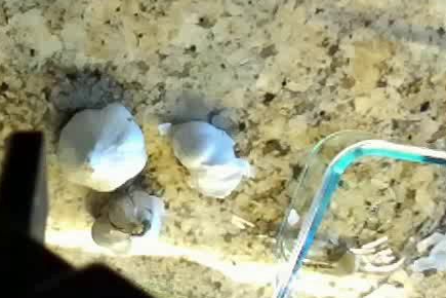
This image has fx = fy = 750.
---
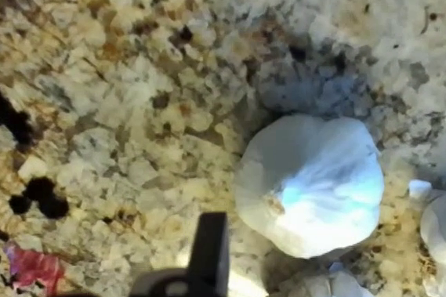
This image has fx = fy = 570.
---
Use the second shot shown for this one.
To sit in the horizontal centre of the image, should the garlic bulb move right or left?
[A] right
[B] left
[B] left
